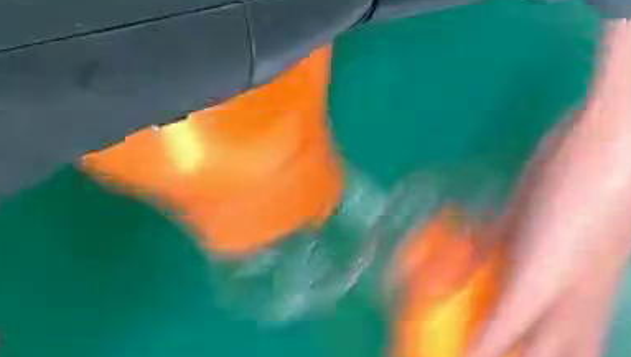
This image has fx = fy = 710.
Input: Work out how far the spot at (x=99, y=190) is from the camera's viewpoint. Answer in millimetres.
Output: Roughly 243 millimetres.
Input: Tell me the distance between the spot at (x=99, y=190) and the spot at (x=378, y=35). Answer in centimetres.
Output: Roughly 12.6 centimetres.
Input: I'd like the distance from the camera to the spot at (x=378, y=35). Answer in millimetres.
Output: Roughly 299 millimetres.
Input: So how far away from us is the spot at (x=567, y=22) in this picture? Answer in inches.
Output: Roughly 14.9 inches.
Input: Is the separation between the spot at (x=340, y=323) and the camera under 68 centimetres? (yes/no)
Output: Yes.
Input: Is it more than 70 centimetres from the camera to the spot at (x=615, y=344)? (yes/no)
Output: No.
